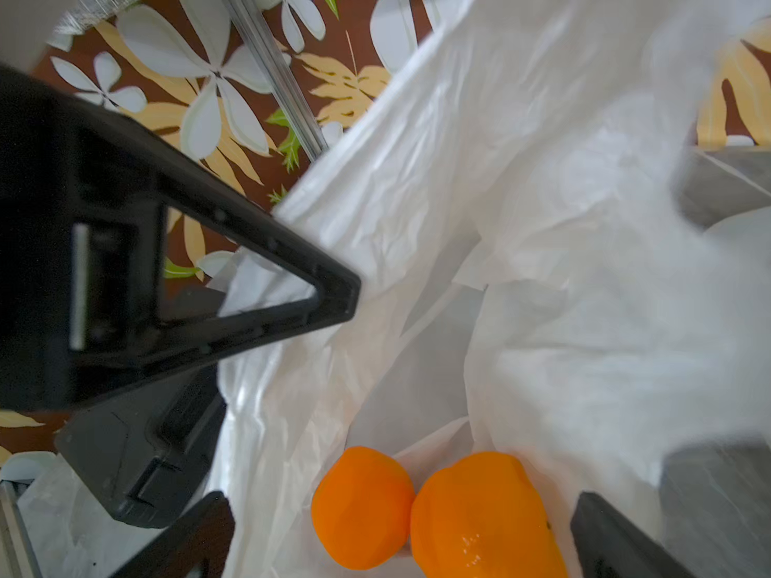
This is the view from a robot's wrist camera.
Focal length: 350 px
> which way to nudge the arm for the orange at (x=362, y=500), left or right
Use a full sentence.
Relative to the gripper, the orange at (x=362, y=500) is on the left.
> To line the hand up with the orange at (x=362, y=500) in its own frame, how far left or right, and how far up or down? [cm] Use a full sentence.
Move the gripper 2.9 cm to the left and 14.0 cm down.
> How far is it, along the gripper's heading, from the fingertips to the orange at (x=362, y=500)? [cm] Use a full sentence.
In the gripper's forward direction, the gap from the tips to the orange at (x=362, y=500) measures 10.8 cm.
